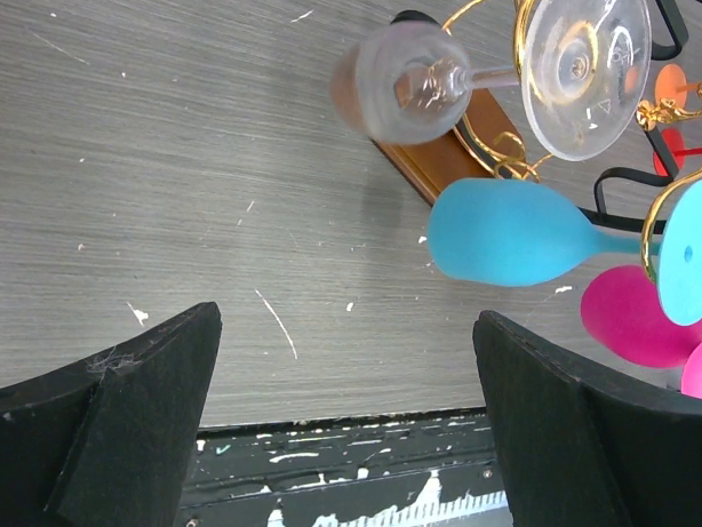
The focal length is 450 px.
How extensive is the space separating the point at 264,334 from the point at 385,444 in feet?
0.620

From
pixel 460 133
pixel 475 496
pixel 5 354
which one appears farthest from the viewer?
pixel 475 496

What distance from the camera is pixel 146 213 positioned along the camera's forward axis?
14.11 inches

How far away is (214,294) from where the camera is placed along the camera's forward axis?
389 mm

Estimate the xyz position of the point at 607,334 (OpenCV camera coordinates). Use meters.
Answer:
(0.217, 0.060, 0.375)

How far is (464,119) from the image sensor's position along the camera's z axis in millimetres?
446

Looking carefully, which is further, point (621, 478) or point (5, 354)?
point (5, 354)

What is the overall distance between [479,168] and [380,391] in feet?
0.850

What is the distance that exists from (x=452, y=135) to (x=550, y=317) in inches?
10.99

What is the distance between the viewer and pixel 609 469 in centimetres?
7.3

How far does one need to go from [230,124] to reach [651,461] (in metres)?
0.376

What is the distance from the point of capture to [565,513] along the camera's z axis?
0.288 feet

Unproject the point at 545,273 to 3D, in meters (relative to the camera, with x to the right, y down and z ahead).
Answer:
(0.128, 0.007, 0.294)

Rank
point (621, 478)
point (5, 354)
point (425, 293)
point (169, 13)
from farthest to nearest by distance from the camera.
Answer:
point (425, 293) > point (169, 13) > point (5, 354) > point (621, 478)

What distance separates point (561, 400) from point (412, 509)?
490 mm

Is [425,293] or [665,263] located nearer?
[665,263]

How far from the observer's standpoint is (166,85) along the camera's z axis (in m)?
0.354

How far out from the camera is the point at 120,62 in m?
0.339

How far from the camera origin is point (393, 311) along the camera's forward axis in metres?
0.470

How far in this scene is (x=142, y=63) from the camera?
34.5cm

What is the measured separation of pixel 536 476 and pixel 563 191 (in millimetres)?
528

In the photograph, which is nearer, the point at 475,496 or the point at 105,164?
the point at 105,164

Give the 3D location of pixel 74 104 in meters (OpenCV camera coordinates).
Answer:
(-0.204, -0.118, 0.329)
